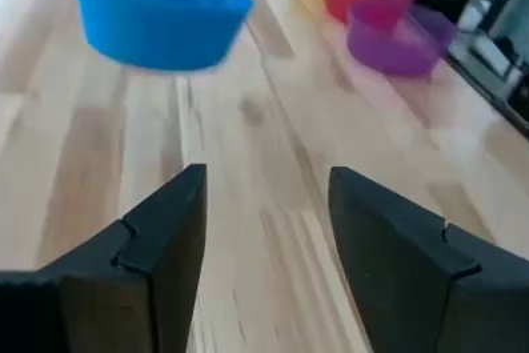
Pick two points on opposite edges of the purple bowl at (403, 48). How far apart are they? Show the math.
Physical size ≈ 11.2 cm
Opposite edges: (348, 29), (446, 48)
Size in the image = √((446 − 348)² + (48 − 29)²) = 100 px
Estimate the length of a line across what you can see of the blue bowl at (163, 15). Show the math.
Physical size ≈ 9.9 cm
Opposite edges: (80, 4), (239, 30)
Size in the image = √((239 − 80)² + (30 − 4)²) = 161 px
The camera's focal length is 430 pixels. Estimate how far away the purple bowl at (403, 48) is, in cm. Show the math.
Distance = focal length × physical size ÷ size in the image = 430 × 11.2 ÷ 100 = 48.2 cm
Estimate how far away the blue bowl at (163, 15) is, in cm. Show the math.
Distance = focal length × physical size ÷ size in the image = 430 × 9.9 ÷ 161 = 26.4 cm
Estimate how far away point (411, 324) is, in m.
0.07
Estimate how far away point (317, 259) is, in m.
0.28
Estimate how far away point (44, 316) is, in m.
0.04
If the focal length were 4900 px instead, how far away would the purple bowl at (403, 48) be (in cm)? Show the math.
Distance = focal length × physical size ÷ size in the image = 4900 × 11.2 ÷ 100 = 548.8 cm
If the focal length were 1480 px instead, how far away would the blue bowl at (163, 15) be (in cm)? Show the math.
Distance = focal length × physical size ÷ size in the image = 1480 × 9.9 ÷ 161 = 91.0 cm
